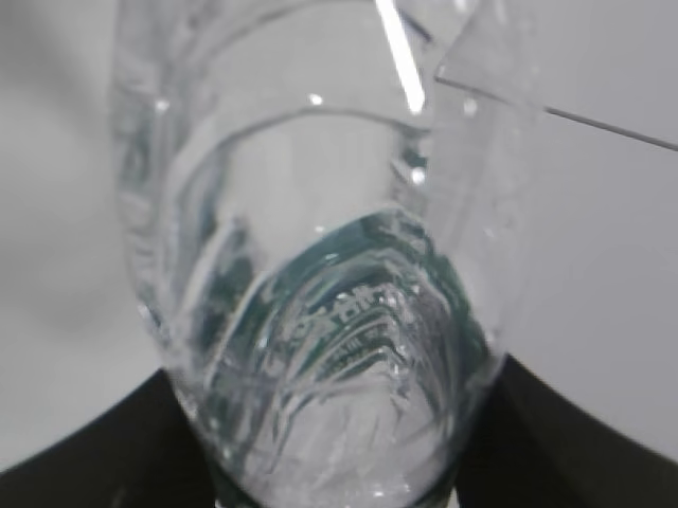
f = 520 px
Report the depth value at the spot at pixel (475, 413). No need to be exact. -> About 9 centimeters
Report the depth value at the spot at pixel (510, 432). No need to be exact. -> About 8 centimeters
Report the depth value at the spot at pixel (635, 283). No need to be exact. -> About 34 centimeters
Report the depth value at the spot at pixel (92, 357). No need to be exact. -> About 30 centimeters
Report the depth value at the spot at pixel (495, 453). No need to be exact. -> About 8 centimeters
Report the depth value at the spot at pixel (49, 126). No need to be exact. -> About 23 centimeters
